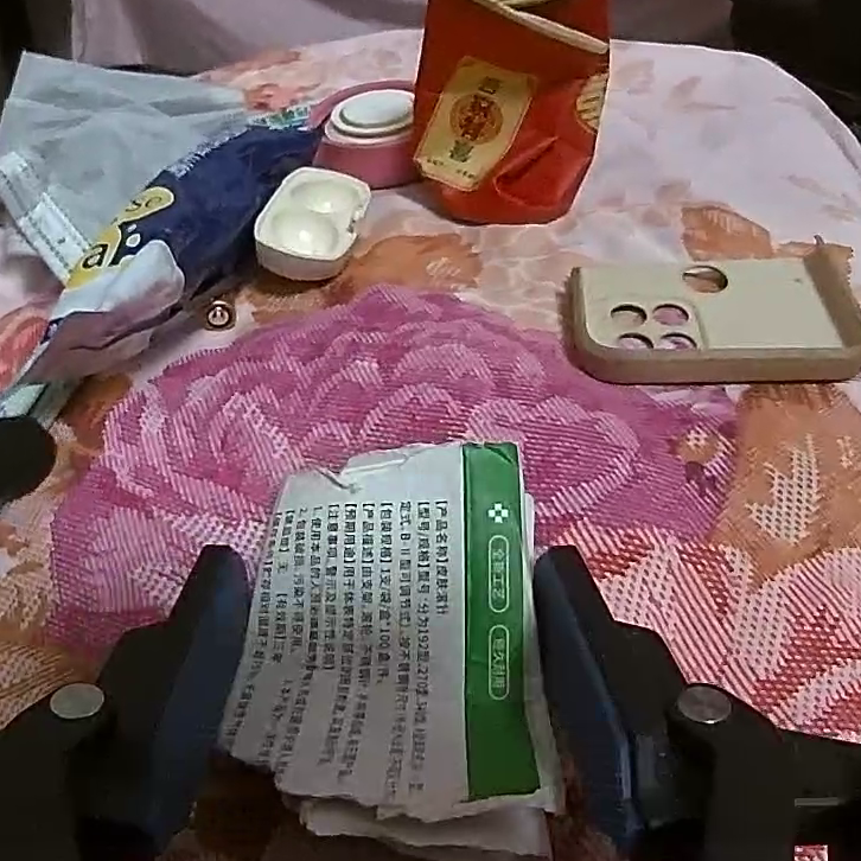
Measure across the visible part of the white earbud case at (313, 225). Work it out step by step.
True size ≈ 3.0 cm
Edges: (263, 207), (356, 241)
Apparent size = √((356 - 263)² + (241 - 207)²) = 99 px
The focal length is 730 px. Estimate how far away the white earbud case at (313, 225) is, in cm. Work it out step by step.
Depth = focal length × true size / apparent size = 730 × 3.0 / 99 = 22.1 cm
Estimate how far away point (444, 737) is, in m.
0.092
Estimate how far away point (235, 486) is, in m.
0.149
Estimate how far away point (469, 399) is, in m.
0.159
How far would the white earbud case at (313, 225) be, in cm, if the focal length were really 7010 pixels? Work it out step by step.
Depth = focal length × true size / apparent size = 7010 × 3.0 / 99 = 212.4 cm
